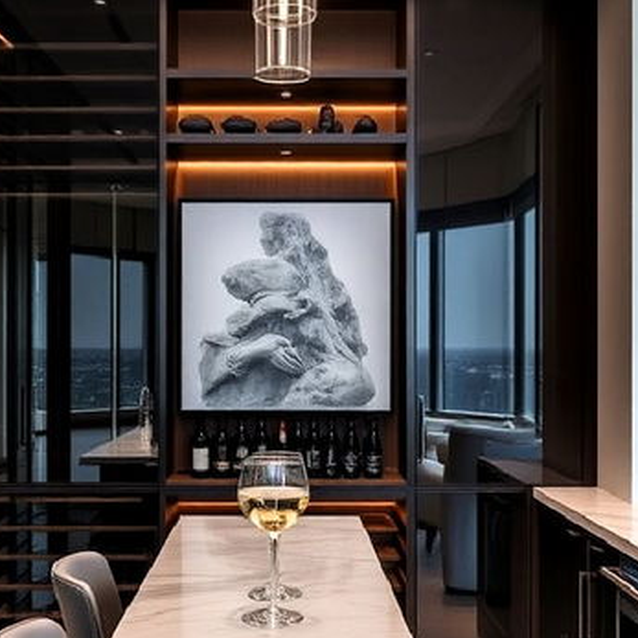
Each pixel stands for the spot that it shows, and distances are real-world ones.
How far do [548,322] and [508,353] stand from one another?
187 millimetres

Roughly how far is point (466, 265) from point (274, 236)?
2.43 ft

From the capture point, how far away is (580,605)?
341cm

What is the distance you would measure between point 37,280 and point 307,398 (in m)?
1.11

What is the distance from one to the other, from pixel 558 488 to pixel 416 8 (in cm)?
184

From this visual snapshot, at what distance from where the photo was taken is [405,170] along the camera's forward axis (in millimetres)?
4251

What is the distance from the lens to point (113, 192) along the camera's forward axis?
13.6 ft

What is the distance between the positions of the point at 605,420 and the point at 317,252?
1245mm

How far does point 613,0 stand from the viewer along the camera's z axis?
3.83 metres

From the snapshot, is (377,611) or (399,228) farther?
(399,228)

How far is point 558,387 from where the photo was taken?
13.6 ft

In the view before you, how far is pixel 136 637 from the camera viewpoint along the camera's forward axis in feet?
5.61

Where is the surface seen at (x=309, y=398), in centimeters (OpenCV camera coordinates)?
(-4, 30, 423)

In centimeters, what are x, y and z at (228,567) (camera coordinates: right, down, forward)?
(-19, 51, 227)

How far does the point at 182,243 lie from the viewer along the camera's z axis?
429 cm

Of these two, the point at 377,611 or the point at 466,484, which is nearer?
the point at 377,611

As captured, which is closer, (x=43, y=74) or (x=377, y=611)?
(x=377, y=611)

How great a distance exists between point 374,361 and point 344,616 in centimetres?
245

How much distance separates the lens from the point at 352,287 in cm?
428

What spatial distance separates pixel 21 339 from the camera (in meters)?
4.15

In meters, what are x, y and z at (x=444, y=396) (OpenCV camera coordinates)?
(0.46, 0.29, 4.16)
